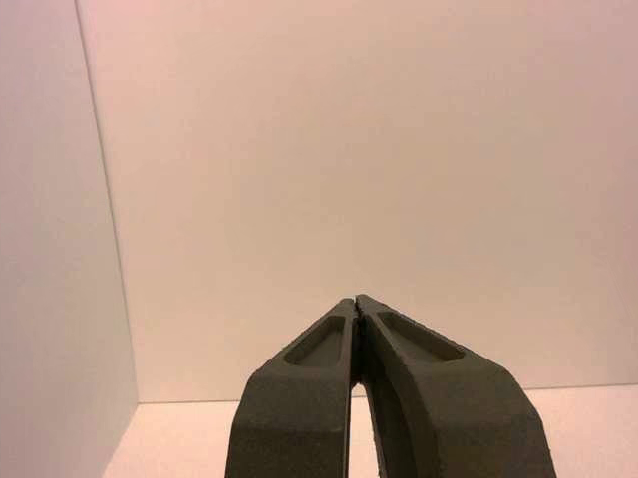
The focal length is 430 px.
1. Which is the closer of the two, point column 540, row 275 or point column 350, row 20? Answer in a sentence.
Of point column 540, row 275 and point column 350, row 20, nearest the camera position is point column 350, row 20.
